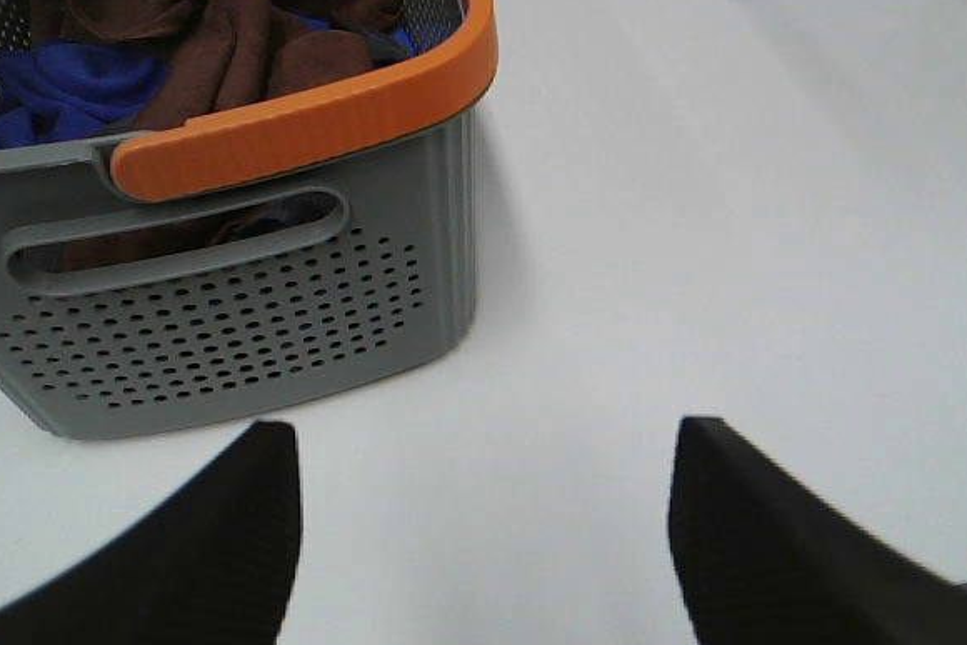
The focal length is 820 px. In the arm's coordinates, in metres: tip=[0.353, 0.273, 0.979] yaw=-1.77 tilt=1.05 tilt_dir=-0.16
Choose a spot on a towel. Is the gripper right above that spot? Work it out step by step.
Towel: pixel (244, 17)
Spot straight below the gripper: below the image
Error right in the image ≈ -0.135 m
Error up in the image ≈ 0.334 m
Image right, in the arm's axes = (cos(yaw), sin(yaw)) = (cos(-1.77), sin(-1.77)) = (-0.198, -0.980)
Image up, in the arm's axes = (-sin(yaw), cos(yaw)) = (0.980, -0.198)
Move = error right · image right + error up · image up = -0.135 · (-0.198, -0.980) + 0.334 · (0.980, -0.198) = (0.354, 0.066) m
Goal = tip + move = (0.353, 0.273) + (0.354, 0.066) = (0.707, 0.339) m
Length of the move = √(0.354² + 0.066²) = 0.360 m
Lined up (within 0.02 m)? 0.360 ≥ 0.02, so no
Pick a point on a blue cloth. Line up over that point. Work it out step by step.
Blue cloth: pixel (52, 90)
Spot straight below the gripper: below the image
Error right in the image ≈ -0.239 m
Error up in the image ≈ 0.304 m
Image right, in the arm's axes = (cos(yaw), sin(yaw)) = (cos(-1.77), sin(-1.77)) = (-0.198, -0.980)
Image up, in the arm's axes = (-sin(yaw), cos(yaw)) = (0.980, -0.198)
Move = error right · image right + error up · image up = -0.239 · (-0.198, -0.980) + 0.304 · (0.980, -0.198) = (0.345, 0.174) m
Goal = tip + move = (0.353, 0.273) + (0.345, 0.174) = (0.698, 0.447) m
Length of the move = √(0.345² + 0.174²) = 0.386 m
Lined up before the move (within 0.02 m)? 0.386 ≥ 0.02, so no
